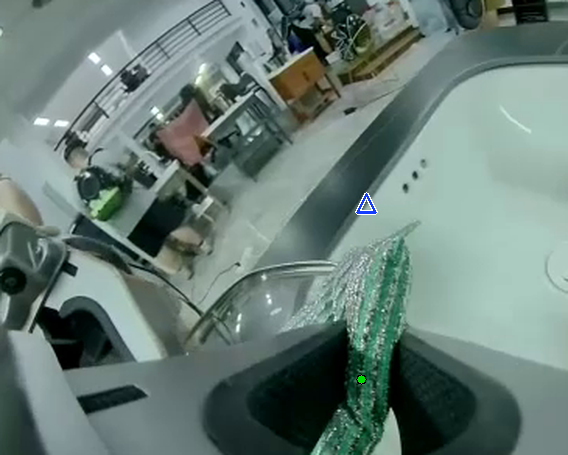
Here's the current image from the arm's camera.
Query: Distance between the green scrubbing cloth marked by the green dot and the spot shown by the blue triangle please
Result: 180 mm
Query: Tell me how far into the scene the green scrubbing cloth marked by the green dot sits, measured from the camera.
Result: 71 mm
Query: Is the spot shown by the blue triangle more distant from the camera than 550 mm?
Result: nope
